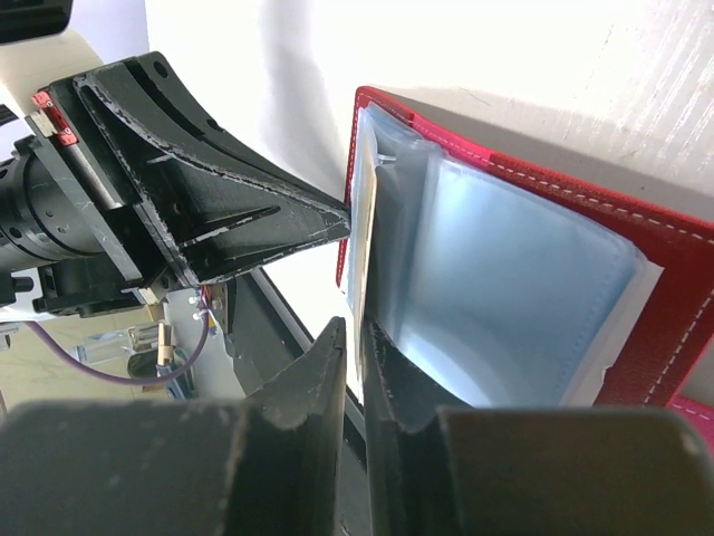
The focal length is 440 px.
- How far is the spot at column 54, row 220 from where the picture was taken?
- 203mm
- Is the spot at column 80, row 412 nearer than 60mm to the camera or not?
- yes
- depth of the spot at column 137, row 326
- 847mm
